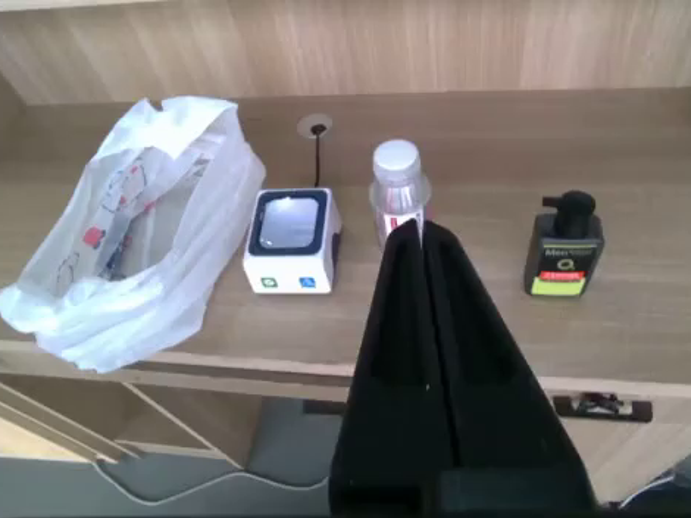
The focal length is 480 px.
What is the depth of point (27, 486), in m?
1.21
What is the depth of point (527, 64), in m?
0.71
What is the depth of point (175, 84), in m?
0.81
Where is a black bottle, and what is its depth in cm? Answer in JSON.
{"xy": [560, 250], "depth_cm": 46.2}
